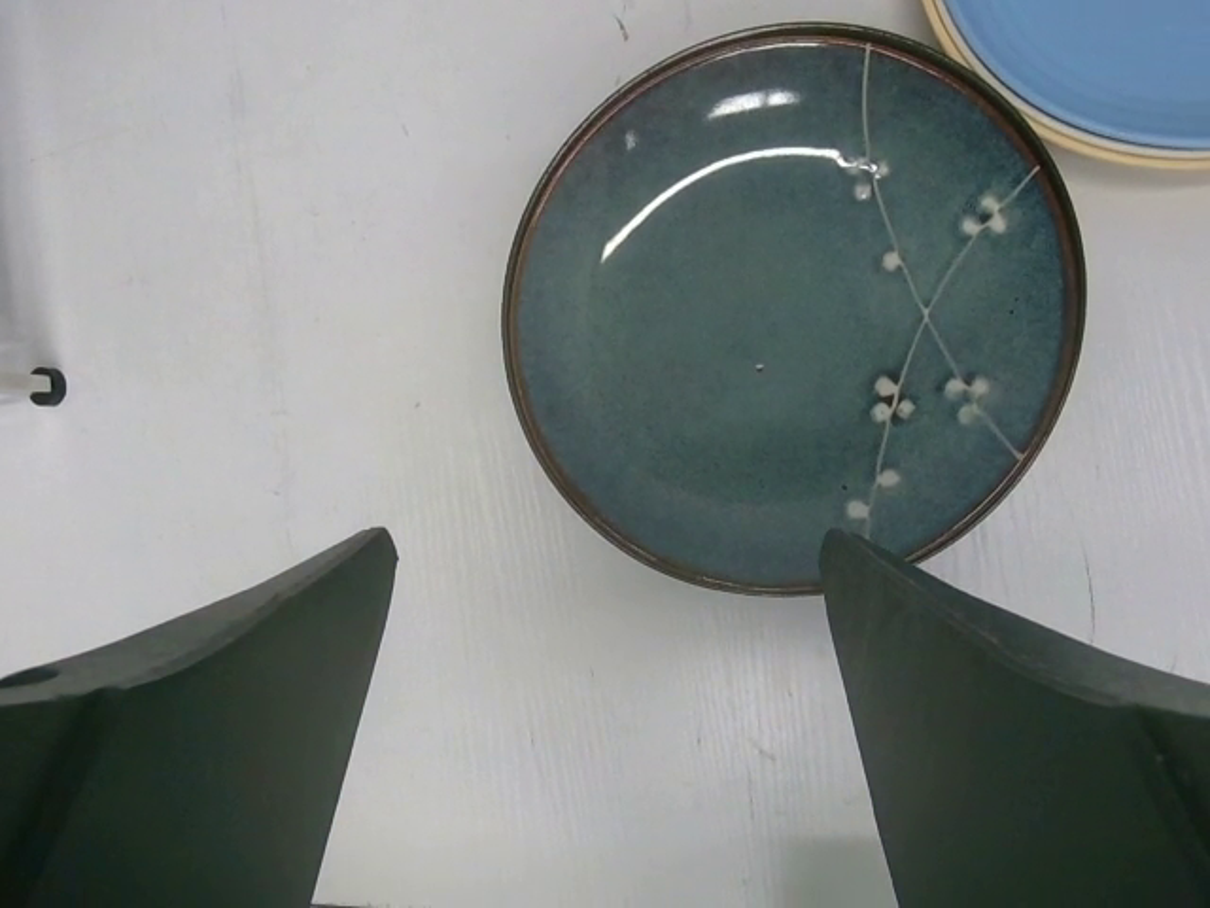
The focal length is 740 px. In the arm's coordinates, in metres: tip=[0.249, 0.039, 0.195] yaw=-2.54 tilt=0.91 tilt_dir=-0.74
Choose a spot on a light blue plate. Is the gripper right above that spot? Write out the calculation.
Light blue plate: pixel (1116, 67)
Going straight down, the gripper lands at: (715, 506)
Offset right in the picture ~ 0.146 m
Offset up in the picture ~ 0.161 m
Picture right, in the arm's axes = (cos(yaw), sin(yaw)) = (cos(-2.54), sin(-2.54)) = (-0.824, -0.566)
Picture up, in the arm's axes = (-sin(yaw), cos(yaw)) = (0.566, -0.824)
Move = offset right * picture right + offset up * picture up = 0.146 * (-0.824, -0.566) + 0.161 * (0.566, -0.824) = (-0.029, -0.215) m
Target = tip + move = (0.249, 0.039) + (-0.029, -0.215) = (0.220, -0.176) m
Distance to move = sqrt((-0.029)**2 + (-0.215)**2) = 0.217 m
Lined up (within 0.02 m)? 0.217 >= 0.02, so no
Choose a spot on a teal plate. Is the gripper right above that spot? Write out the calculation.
Teal plate: pixel (796, 282)
Going straight down, the gripper lands at: (715, 506)
Offset right in the picture ~ 0.032 m
Offset up in the picture ~ 0.091 m
Picture right, in the arm's axes = (cos(yaw), sin(yaw)) = (cos(-2.54), sin(-2.54)) = (-0.824, -0.566)
Picture up, in the arm's axes = (-sin(yaw), cos(yaw)) = (0.566, -0.824)
Move = offset right * picture right + offset up * picture up = 0.032 * (-0.824, -0.566) + 0.091 * (0.566, -0.824) = (0.025, -0.093) m
Target = tip + move = (0.249, 0.039) + (0.025, -0.093) = (0.274, -0.054) m
Distance to move = sqrt(0.025**2 + (-0.093)**2) = 0.096 m
Lined up (within 0.02 m)? 0.096 >= 0.02, so no
